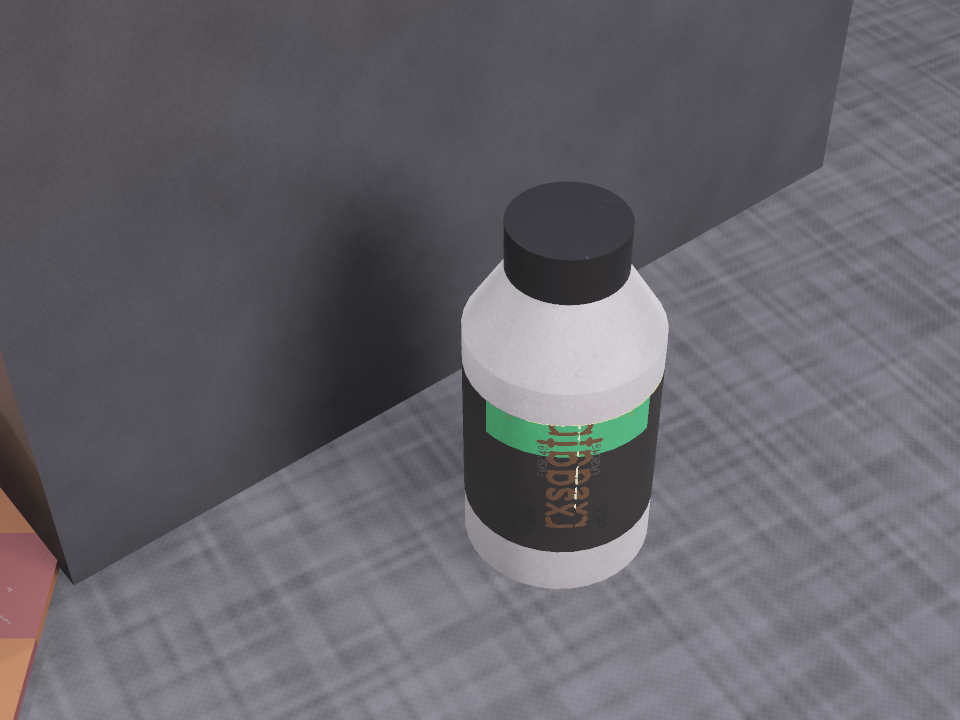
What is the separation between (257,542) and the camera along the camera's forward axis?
0.39 metres

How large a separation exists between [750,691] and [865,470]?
86mm

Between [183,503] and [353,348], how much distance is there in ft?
0.21

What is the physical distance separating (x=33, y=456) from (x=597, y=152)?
186 mm

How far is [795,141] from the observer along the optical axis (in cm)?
50.0

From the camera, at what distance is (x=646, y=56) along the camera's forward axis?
0.42m

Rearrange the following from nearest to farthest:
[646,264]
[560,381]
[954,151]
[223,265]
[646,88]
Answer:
[560,381], [223,265], [646,88], [646,264], [954,151]

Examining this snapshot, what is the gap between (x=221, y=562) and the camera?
1.270 feet

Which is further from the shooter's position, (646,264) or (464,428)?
(646,264)

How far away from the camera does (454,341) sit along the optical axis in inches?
17.07

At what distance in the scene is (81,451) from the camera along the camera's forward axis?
0.36 metres

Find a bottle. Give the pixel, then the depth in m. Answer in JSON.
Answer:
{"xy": [562, 392], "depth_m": 0.332}

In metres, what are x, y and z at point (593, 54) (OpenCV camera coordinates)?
(0.032, -0.086, 0.405)

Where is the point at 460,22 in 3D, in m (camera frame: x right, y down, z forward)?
(-0.005, -0.085, 0.364)

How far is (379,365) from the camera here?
0.42 metres

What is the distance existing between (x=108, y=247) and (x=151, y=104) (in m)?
0.04

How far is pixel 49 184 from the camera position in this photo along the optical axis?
12.21 inches
